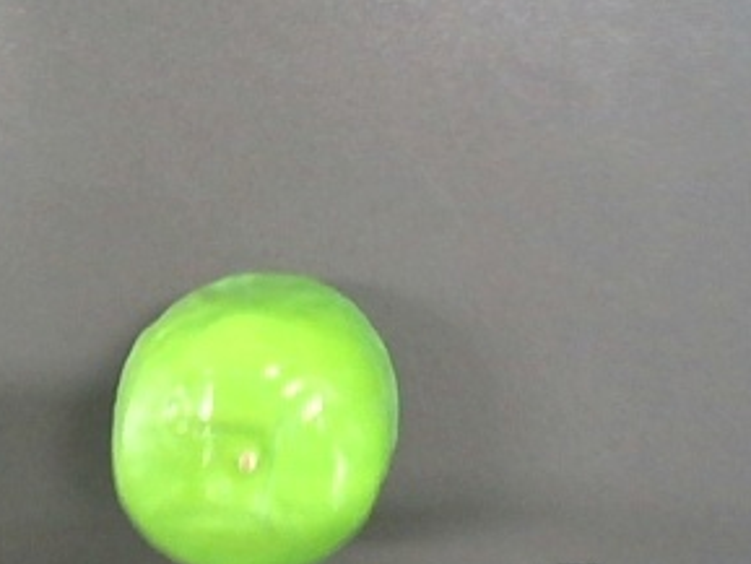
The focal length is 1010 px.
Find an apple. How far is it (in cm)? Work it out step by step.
Location: (258, 424)
Endpoints: (113, 427), (396, 427)
Span in the image = 396 − 113 = 283 px
Real span ≈ 6.8 cm
Distance from the camera = focal length × real span ÷ span in the image = 1010 × 6.8 ÷ 283 = 24.3 cm
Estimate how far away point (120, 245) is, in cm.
29.5
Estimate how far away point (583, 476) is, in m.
0.300
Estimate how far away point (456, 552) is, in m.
0.302
